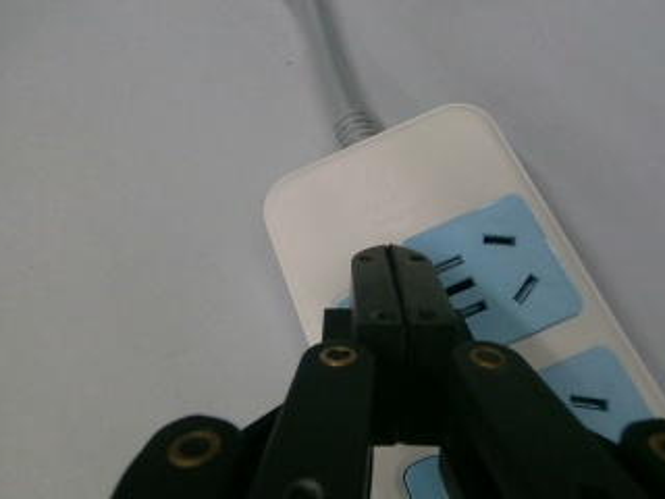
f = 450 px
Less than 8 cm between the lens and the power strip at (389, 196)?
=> nope
